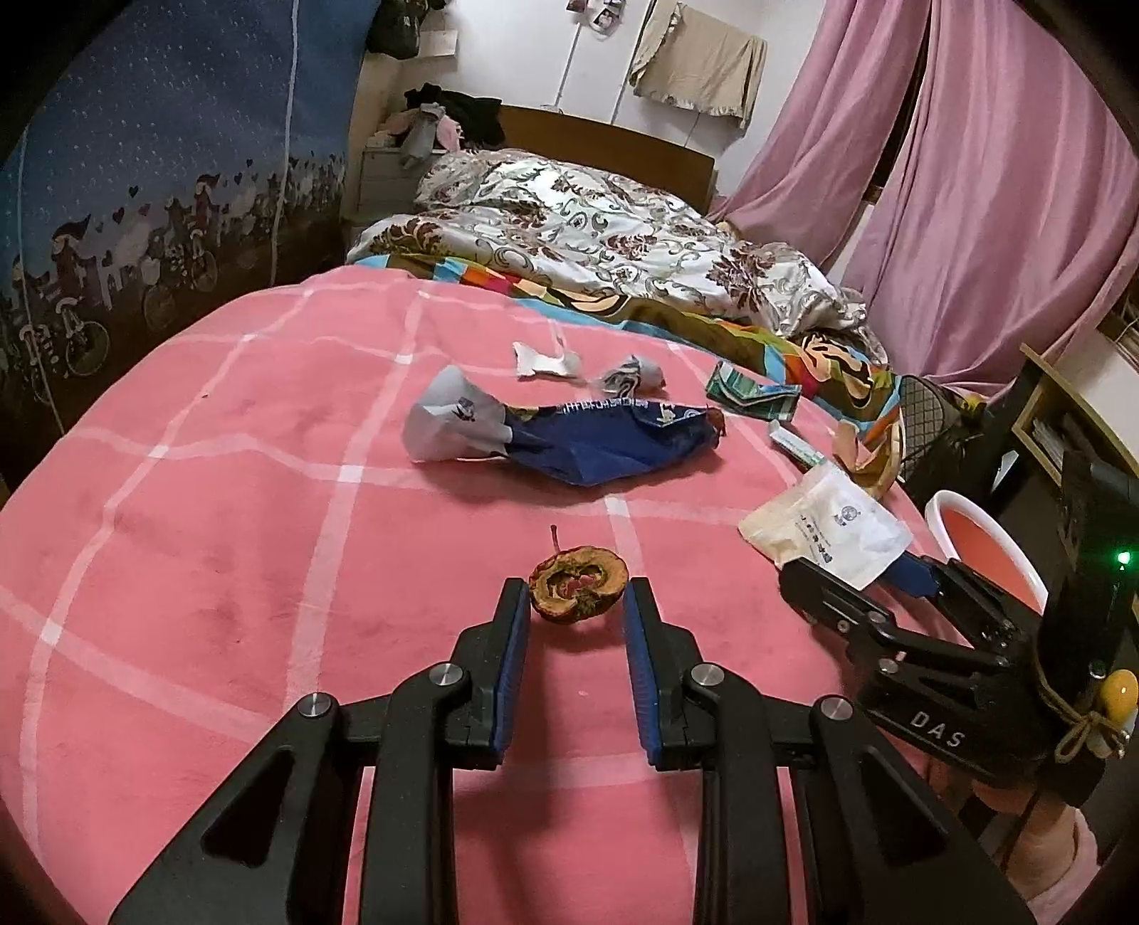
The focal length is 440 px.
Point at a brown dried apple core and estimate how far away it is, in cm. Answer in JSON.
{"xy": [579, 582], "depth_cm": 13.1}
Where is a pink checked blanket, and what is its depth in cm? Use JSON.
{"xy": [214, 541], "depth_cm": 11.1}
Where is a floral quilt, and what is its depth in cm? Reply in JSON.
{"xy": [606, 228], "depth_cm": 99.5}
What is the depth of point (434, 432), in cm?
14.8
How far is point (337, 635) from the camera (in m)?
0.111
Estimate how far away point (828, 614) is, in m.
0.140
